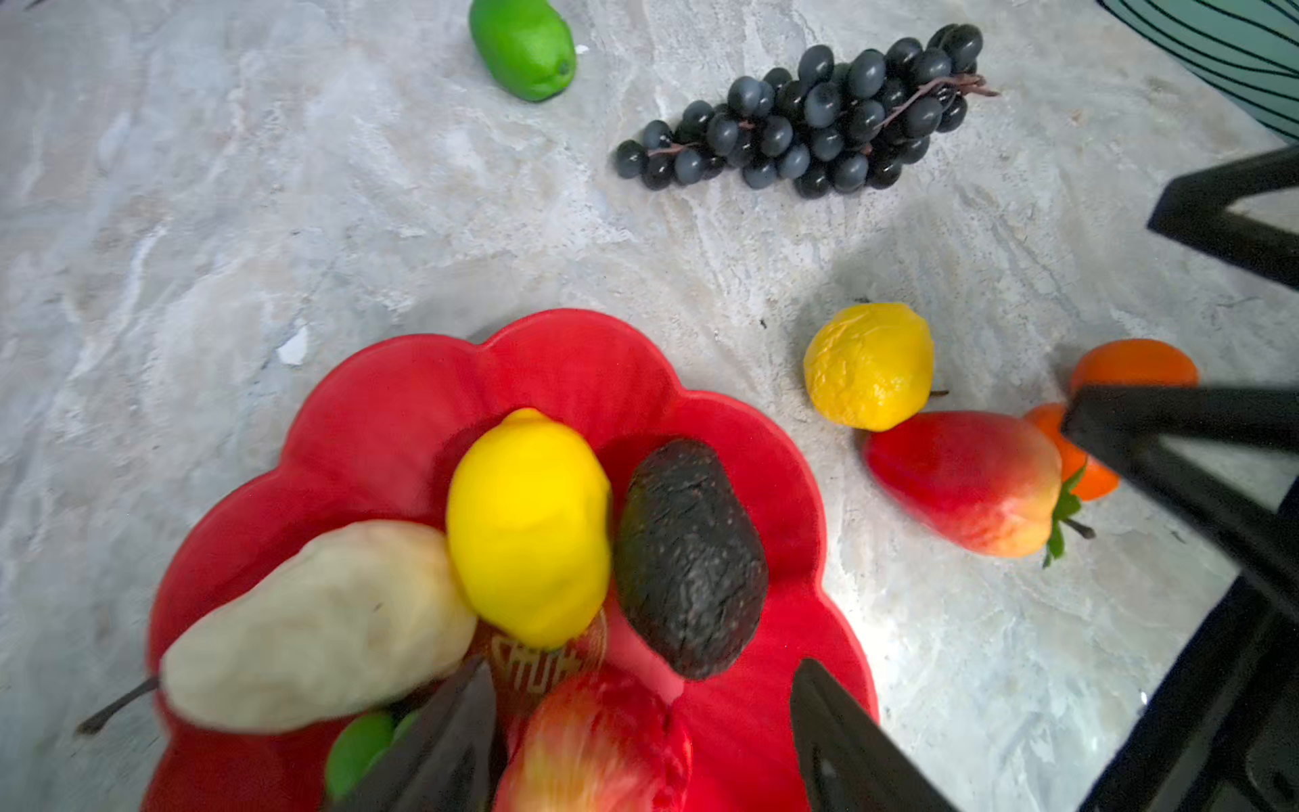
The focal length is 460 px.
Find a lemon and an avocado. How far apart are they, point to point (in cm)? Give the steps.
Lemon: pixel (526, 526), depth: about 16.3 cm
Avocado: pixel (689, 555), depth: about 16.0 cm
Offset across the image: about 5.8 cm
Depth offset = 16.3 - 16.0 = 0.3 cm
Distance = sqrt(offset across the image^2 + depth offset^2) = sqrt(5.8^2 + 0.3^2) = 5.8 cm
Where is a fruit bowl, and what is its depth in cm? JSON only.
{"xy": [562, 344], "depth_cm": 19.8}
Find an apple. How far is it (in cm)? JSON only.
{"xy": [597, 738], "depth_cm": 14.2}
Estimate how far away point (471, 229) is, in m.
0.263
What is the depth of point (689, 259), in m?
0.262
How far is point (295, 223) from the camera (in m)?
0.260
